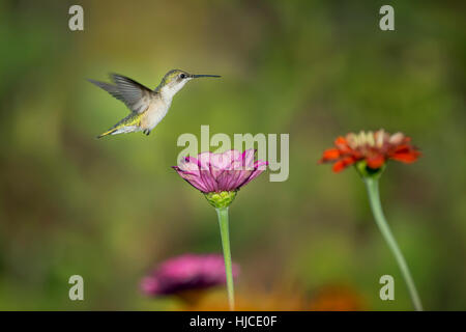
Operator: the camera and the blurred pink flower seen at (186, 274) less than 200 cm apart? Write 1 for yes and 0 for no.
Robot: 1
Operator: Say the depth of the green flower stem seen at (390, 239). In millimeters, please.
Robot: Approximately 477 mm.
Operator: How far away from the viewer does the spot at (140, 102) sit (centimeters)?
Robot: Roughly 66.6 cm.
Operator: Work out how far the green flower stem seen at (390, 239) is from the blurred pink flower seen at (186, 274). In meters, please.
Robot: ~0.196 m
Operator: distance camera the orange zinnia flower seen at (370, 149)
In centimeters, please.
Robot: Close to 51.1 cm.
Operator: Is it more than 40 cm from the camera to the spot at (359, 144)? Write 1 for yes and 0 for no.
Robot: 1
